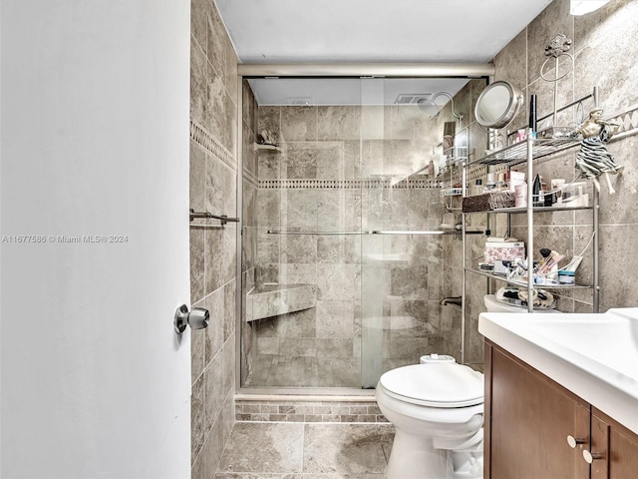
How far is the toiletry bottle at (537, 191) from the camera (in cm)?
157.2
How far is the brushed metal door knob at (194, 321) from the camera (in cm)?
71.4
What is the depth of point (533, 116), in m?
1.562
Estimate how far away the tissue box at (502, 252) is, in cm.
180.9
